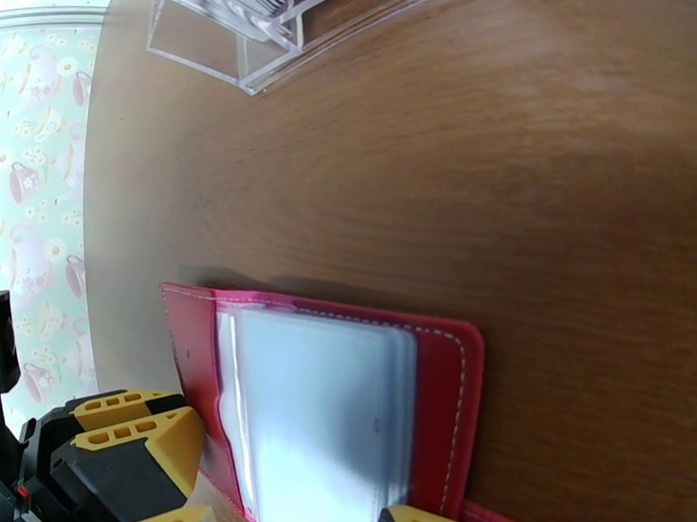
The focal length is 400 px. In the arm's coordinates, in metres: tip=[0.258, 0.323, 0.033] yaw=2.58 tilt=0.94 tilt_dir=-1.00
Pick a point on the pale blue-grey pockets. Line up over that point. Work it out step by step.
Pale blue-grey pockets: at (326, 417)
Going straight down, the gripper lands at: (360, 493)
Offset right in the picture ≈ -0.012 m
Offset up in the picture ≈ 0.019 m
Picture right, in the arm's axes = (cos(yaw), sin(yaw)) = (cos(2.58), sin(2.58)) = (-0.846, 0.533)
Picture up, in the arm's axes = (-sin(yaw), cos(yaw)) = (-0.533, -0.846)
Move = offset right × picture right + offset up × picture up = -0.012 × (-0.846, 0.533) + 0.019 × (-0.533, -0.846) = (0.000, -0.022) m
Goal = tip + move = (0.258, 0.323) + (0.000, -0.022) = (0.258, 0.301) m
Length of the move = √(0.000² + (-0.022)²) = 0.022 m
Lined up before moving (within 0.02 m)? 0.022 ≥ 0.02, so no
